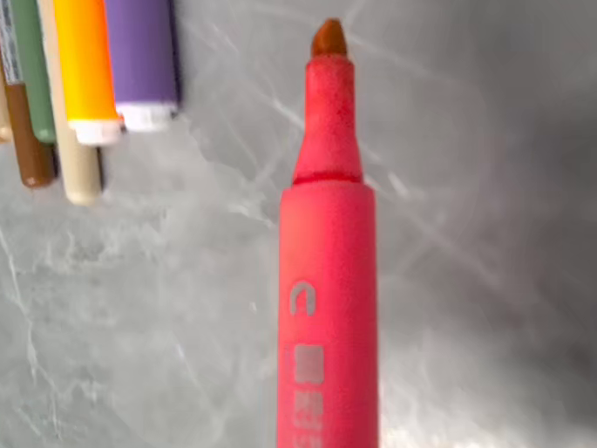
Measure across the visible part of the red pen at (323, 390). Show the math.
True span ≈ 1.3 cm
Edge pixels: (278, 390), (376, 390)
Span in the image = 376 − 278 = 98 px
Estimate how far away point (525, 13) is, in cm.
10.8
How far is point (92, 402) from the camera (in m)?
0.200
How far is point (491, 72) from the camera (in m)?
0.113
